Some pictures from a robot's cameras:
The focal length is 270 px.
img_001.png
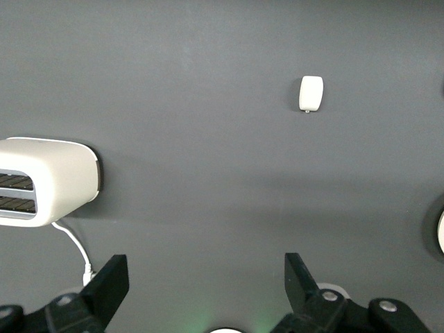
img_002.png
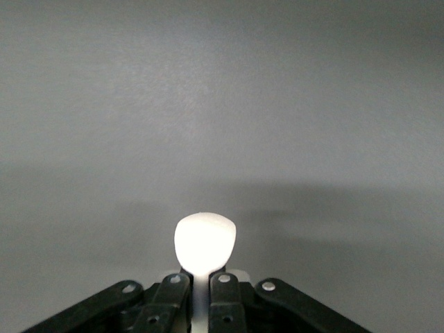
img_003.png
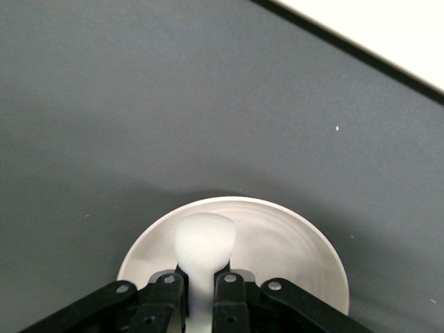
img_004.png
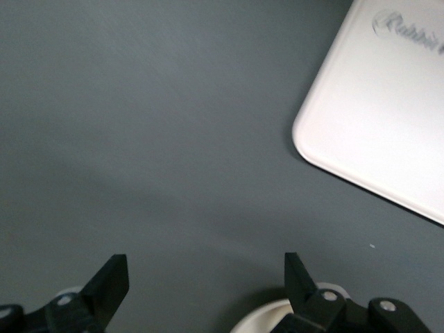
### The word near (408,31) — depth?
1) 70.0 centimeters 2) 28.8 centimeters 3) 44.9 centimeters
2)

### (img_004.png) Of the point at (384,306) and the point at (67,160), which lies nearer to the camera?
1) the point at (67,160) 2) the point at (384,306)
2)

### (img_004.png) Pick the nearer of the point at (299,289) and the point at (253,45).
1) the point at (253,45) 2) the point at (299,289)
2)

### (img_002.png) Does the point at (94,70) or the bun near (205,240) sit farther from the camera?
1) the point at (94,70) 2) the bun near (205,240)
1)

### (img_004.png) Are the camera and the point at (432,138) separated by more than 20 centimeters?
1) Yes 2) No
1)

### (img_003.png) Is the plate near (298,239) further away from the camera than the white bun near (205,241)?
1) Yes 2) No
1)

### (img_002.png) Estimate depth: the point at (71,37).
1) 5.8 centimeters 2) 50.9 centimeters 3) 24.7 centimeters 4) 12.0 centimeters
3)

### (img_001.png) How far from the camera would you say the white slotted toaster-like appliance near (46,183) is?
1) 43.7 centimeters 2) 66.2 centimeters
1)

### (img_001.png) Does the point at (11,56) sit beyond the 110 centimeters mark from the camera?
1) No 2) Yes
1)

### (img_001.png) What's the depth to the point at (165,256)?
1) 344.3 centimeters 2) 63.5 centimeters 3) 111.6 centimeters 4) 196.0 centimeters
2)

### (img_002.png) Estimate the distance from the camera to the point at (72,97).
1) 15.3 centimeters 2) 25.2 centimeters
2)

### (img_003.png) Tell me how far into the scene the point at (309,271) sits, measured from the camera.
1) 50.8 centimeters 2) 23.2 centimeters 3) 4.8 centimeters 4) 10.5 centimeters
2)

